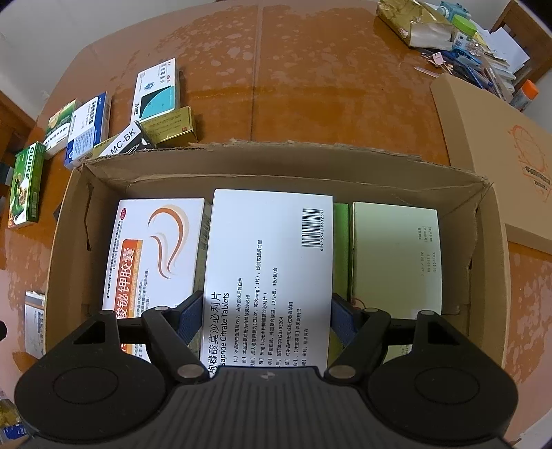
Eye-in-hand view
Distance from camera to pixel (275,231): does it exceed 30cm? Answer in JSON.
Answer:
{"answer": false}
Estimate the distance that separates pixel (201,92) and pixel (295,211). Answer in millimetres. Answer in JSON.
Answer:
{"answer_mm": 252}
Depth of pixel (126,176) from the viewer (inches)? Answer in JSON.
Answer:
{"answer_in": 6.6}
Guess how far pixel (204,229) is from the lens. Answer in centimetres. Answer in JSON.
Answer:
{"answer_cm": 17.7}
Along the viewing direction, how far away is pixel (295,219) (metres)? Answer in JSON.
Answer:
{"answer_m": 0.127}
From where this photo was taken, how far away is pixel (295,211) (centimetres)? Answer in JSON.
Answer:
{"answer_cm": 12.8}
